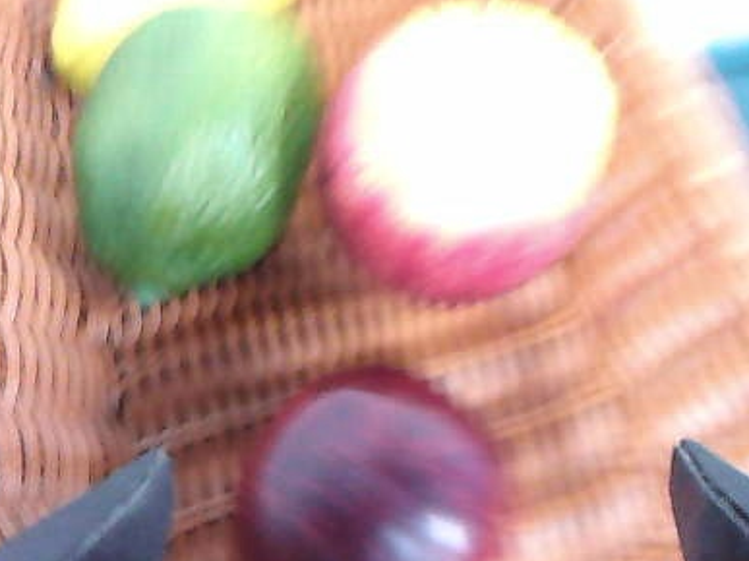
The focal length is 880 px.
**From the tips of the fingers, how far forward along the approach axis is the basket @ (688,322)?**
Still 100 mm.

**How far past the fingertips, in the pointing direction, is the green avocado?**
I'd say 101 mm.

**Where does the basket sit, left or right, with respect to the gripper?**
My answer: right.

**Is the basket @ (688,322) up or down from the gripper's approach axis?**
Move down.

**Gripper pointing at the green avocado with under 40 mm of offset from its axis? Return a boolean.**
false

